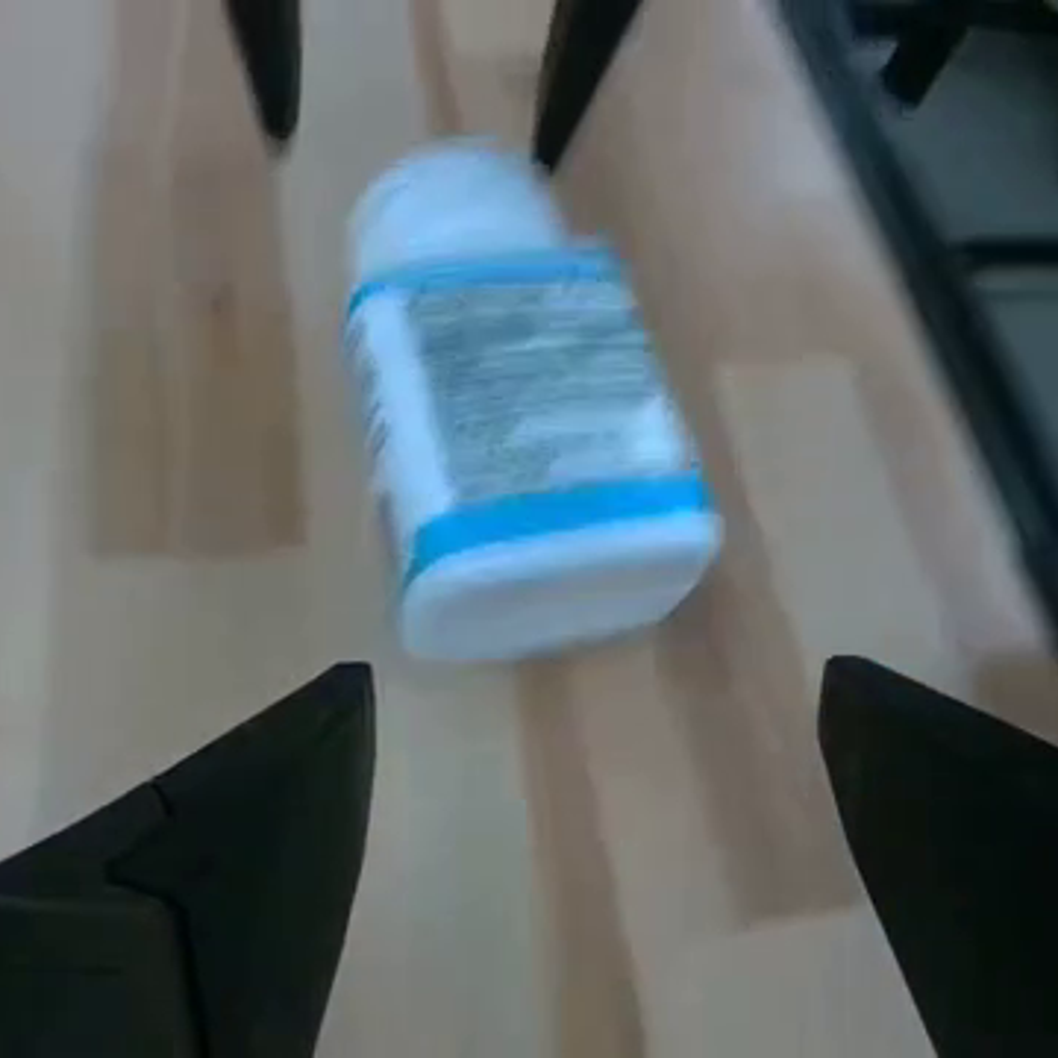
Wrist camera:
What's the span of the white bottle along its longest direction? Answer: It comes to about 9.0 centimetres.
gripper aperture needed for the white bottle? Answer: Somewhere near 4.7 centimetres.
